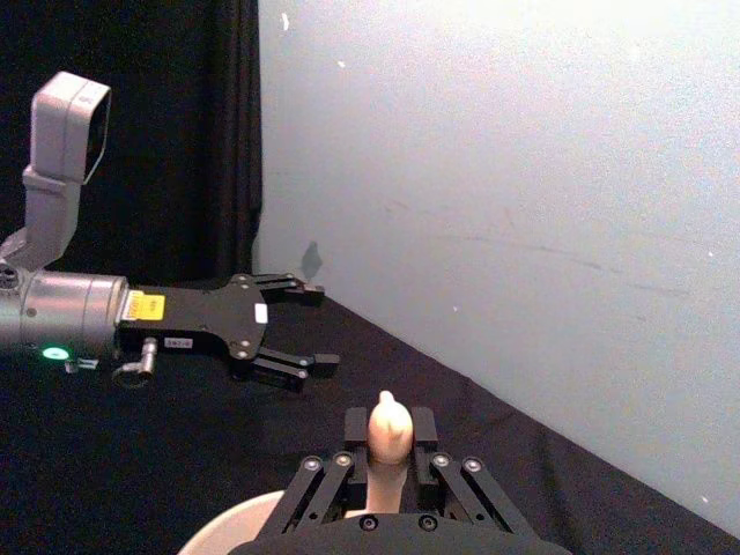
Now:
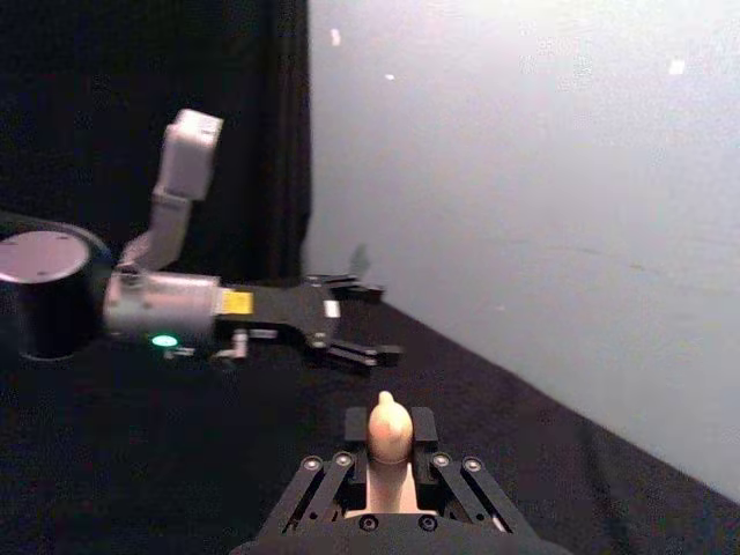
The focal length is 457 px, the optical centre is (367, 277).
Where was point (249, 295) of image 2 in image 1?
[162, 298]
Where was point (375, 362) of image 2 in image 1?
[306, 374]
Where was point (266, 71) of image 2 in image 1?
[212, 57]
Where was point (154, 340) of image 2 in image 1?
[44, 352]
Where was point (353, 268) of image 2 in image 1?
[304, 268]
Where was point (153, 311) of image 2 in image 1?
[38, 318]
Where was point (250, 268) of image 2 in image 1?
[196, 268]
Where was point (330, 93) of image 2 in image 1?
[279, 82]
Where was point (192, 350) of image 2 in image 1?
[95, 363]
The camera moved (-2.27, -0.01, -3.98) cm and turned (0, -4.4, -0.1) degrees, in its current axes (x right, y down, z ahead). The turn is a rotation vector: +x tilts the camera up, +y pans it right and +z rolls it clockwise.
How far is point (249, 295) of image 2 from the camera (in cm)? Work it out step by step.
In image 1: (162, 298)
Lens distortion: small
With the camera's turn undone = (162, 298) rotated by (0, 4.4, 0.1) degrees = (203, 297)
Parallax in x = 203 − 249 = -46 px
Pixels from centre = 203 − 367 = -164 px
Depth = (focal length × move right − pixels from centre × move ahead) ÷ parallax = (457 × (-2.27) − (-164) × (-3.98)) ÷ (-46) = (-1037.39 − 652.72) ÷ (-46) = -1690.11 ÷ (-46) = 36.7 cm
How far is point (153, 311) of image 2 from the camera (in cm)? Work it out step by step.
In image 1: (38, 318)
Lens distortion: small
With the camera's turn undone = (38, 318) rotated by (0, 4.4, 0.1) degrees = (89, 315)
Parallax in x = 89 − 153 = -64 px
Pixels from centre = 89 − 367 = -278 px
Depth = (focal length × move right − pixels from centre × move ahead) ÷ parallax = (457 × (-2.27) − (-278) × (-3.98)) ÷ (-64) = (-1037.39 − 1106.44) ÷ (-64) = -2143.83 ÷ (-64) = 33.5 cm
